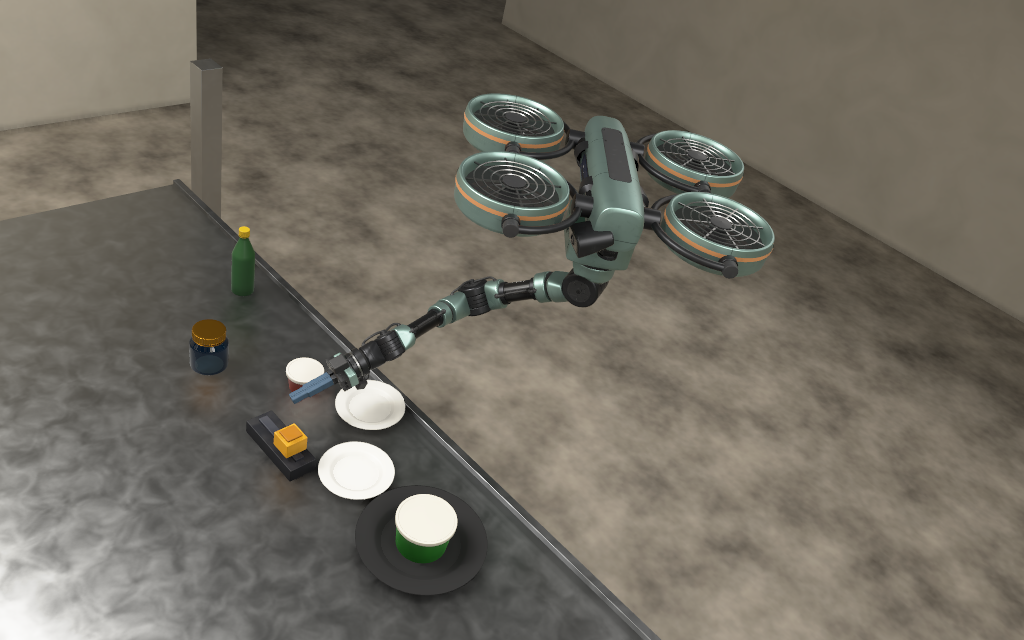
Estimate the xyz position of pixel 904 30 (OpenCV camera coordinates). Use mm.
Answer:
(2312, -1705, 5033)

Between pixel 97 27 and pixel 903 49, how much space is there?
449.9cm

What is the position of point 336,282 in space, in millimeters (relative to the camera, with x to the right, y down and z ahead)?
(-810, -173, 3944)

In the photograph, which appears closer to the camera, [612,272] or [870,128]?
[612,272]

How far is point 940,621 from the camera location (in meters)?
3.130

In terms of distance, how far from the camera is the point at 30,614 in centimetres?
151.3

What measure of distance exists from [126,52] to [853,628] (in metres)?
4.394

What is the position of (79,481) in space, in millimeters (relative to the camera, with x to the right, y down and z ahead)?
(-885, 331, 1749)

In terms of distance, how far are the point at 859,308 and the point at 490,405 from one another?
2.434 metres

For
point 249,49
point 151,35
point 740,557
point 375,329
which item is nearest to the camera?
point 740,557

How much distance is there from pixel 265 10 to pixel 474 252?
10.545ft

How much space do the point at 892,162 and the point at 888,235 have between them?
0.468 metres

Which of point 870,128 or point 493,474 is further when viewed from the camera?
point 870,128

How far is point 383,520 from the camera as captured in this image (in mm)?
1821

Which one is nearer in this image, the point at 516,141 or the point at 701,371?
the point at 516,141

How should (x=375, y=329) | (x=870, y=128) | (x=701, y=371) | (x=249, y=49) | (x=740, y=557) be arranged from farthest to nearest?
(x=249, y=49)
(x=870, y=128)
(x=701, y=371)
(x=375, y=329)
(x=740, y=557)

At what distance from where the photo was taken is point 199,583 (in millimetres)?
1629

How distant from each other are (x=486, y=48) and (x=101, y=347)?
5210 mm

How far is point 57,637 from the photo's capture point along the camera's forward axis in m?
1.491

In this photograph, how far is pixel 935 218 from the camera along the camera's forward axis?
523.7 centimetres

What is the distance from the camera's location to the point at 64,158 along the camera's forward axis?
4260 millimetres

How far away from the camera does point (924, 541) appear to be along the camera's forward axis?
3439 millimetres

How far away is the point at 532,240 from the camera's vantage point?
15.108ft
